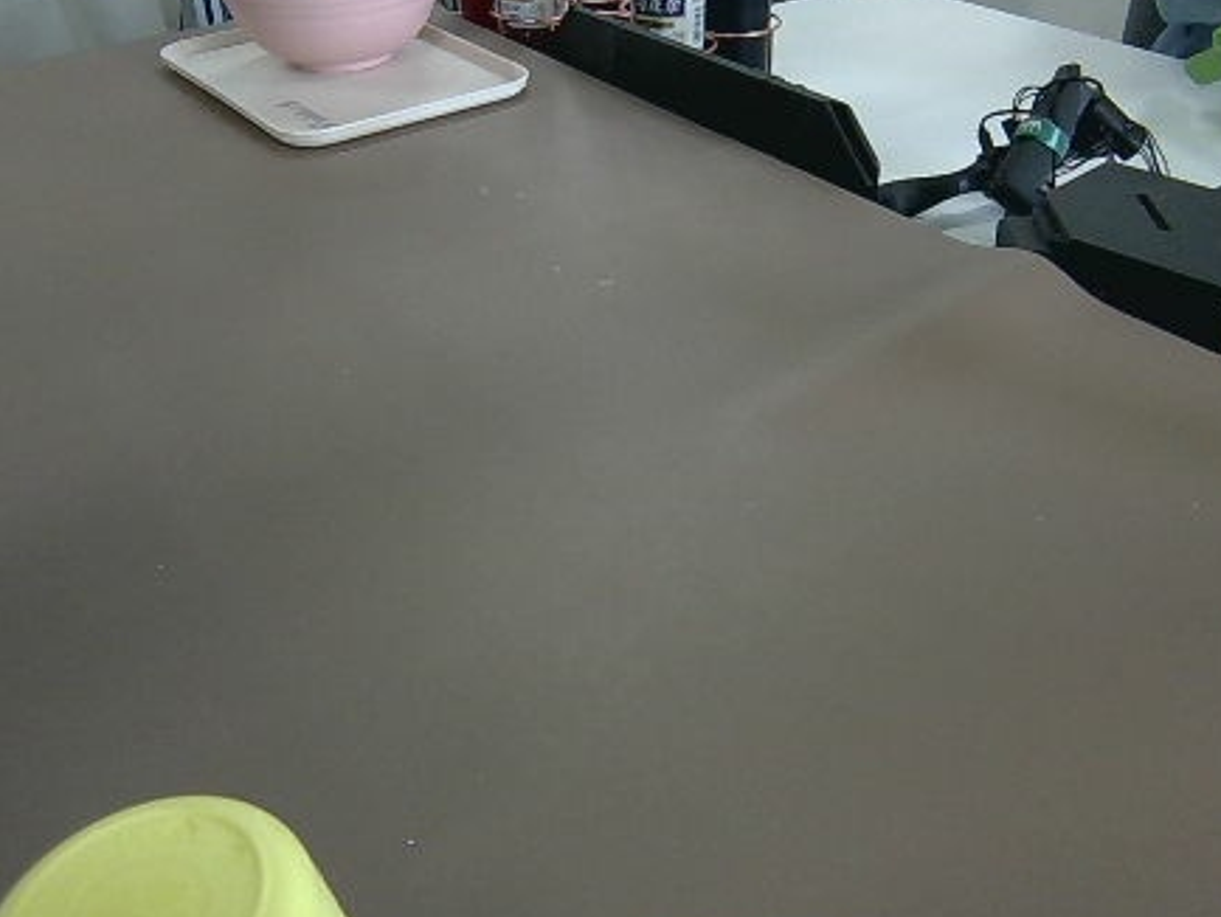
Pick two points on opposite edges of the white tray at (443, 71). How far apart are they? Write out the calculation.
Real size ≈ 26.5 cm
Edge pixels: (204, 88), (525, 83)
Size in pixels = √((525 − 204)² + (88 − 83)²) = 321 px
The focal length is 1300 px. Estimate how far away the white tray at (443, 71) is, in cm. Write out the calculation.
Depth = focal length × real size ÷ size in pixels = 1300 × 26.5 ÷ 321 = 107.3 cm
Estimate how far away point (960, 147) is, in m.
1.197
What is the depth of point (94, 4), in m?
1.770
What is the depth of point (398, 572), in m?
0.544
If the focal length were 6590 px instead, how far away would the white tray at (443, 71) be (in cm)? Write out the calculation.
Depth = focal length × real size ÷ size in pixels = 6590 × 26.5 ÷ 321 = 544.0 cm
